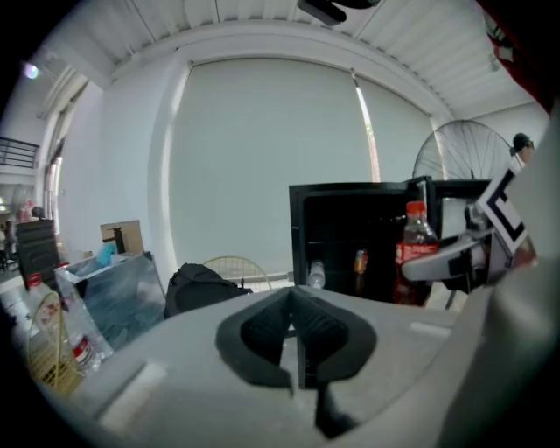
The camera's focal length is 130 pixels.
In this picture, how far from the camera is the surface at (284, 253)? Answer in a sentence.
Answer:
Looking through the camera, the surface at (284, 253) is about 0.950m away.
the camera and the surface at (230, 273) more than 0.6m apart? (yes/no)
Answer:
yes
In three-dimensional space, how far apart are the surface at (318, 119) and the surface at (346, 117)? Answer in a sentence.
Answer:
The distance from the surface at (318, 119) to the surface at (346, 117) is 0.273m.
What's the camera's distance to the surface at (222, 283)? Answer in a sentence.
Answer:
Measured from the camera, the surface at (222, 283) is 0.589m away.
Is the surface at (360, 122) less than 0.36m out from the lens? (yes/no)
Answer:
no
